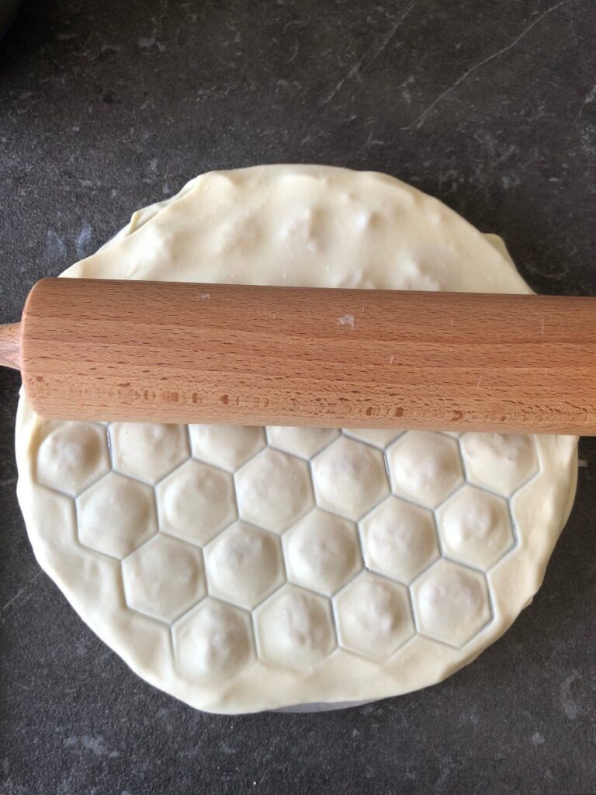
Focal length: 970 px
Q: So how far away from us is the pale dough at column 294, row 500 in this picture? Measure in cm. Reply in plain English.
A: The pale dough at column 294, row 500 lies at roughly 43.0 cm from the camera.
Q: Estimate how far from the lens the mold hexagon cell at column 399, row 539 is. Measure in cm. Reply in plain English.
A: The camera sees the mold hexagon cell at column 399, row 539 at a depth of 42.9 cm.
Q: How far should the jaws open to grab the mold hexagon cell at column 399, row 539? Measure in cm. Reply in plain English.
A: Width-wise, the mold hexagon cell at column 399, row 539 comes in at 3.3 cm.
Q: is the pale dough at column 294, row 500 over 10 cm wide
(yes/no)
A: Yes
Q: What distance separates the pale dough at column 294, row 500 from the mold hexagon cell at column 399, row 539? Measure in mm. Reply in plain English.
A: Measured point to point, the pale dough at column 294, row 500 and the mold hexagon cell at column 399, row 539 are 50 mm apart.
